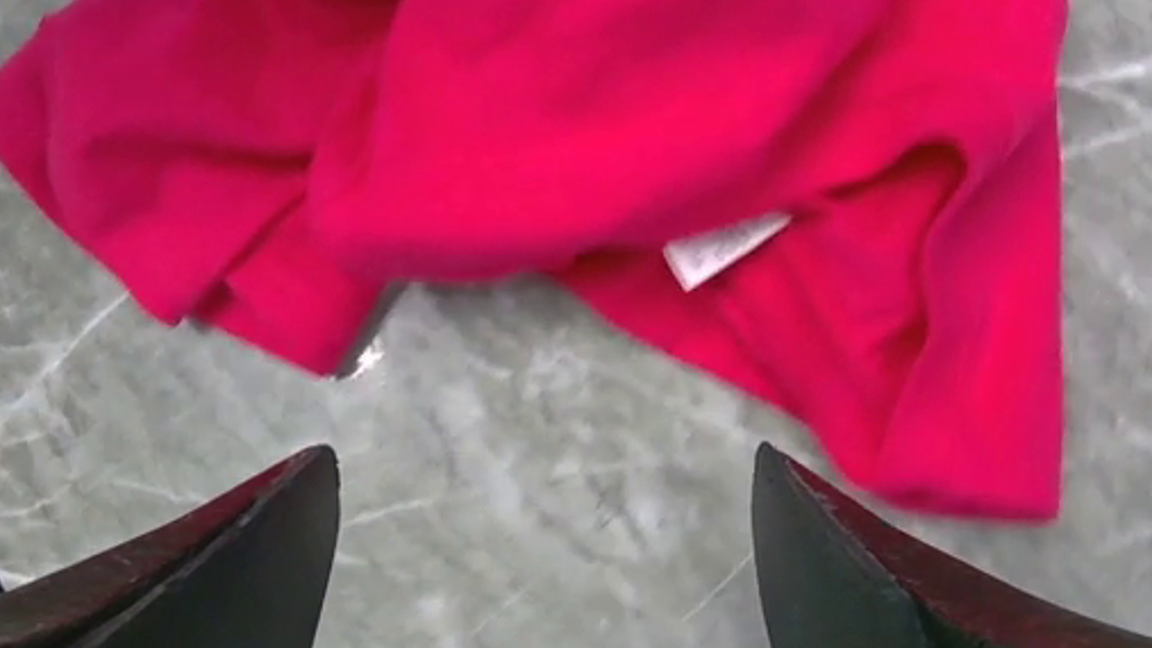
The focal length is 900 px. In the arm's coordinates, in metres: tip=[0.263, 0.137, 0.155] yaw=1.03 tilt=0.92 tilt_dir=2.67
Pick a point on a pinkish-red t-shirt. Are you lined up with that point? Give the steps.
Pinkish-red t-shirt: at (623, 46)
Going straight down, the gripper lands at: (602, 432)
Offset right in the image ≈ 0.010 m
Offset up in the image ≈ 0.104 m
Image right, in the arm's axes = (cos(yaw), sin(yaw)) = (cos(1.03), sin(1.03)) = (0.515, 0.857)
Image up, in the arm's axes = (-sin(yaw), cos(yaw)) = (-0.857, 0.515)
Move = offset right × image right + offset up × image up = 0.010 × (0.515, 0.857) + 0.104 × (-0.857, 0.515) = (-0.084, 0.062) m
Target = tip + move = (0.263, 0.137) + (-0.084, 0.062) = (0.179, 0.199) m
Distance to move = √((-0.084)² + 0.062²) = 0.104 m
Lined up (within 0.02 m)? 0.104 ≥ 0.02, so no
